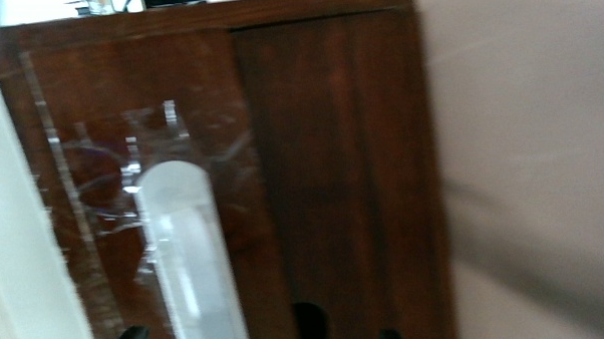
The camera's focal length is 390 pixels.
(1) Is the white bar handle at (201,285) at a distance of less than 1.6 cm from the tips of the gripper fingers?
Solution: no
